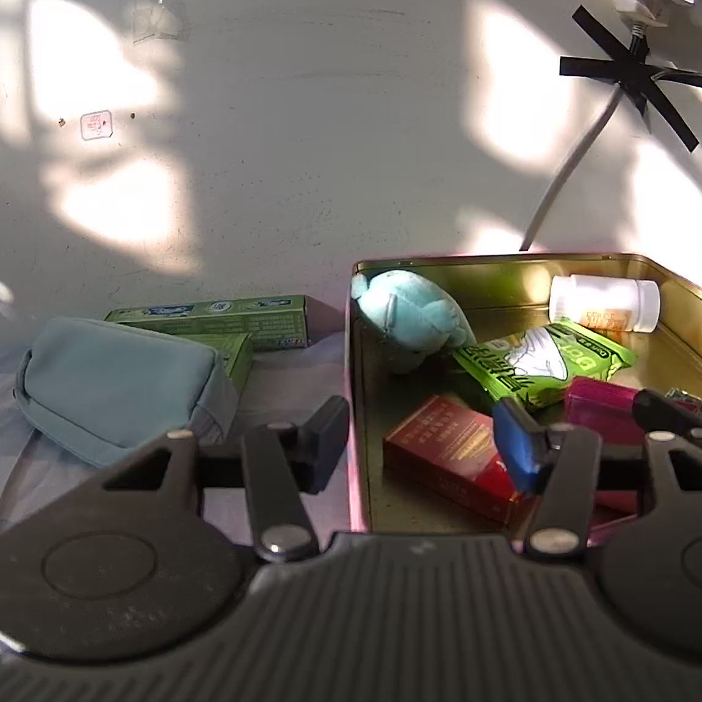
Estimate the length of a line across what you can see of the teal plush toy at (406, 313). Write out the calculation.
Actual size ≈ 5.3 cm
Endpoints: (377, 330), (445, 292)
Apparent size = sqrt((445 - 377)^2 + (330 - 292)^2) = 78 px
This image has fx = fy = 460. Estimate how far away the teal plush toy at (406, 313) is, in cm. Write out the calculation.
Distance = focal length * actual size / apparent size = 460 * 5.3 / 78 = 31.3 cm
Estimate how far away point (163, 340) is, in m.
0.282
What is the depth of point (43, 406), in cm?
25.7
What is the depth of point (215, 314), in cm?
37.5
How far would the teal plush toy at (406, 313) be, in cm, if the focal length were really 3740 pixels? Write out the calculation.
Distance = focal length * actual size / apparent size = 3740 * 5.3 / 78 = 254.1 cm
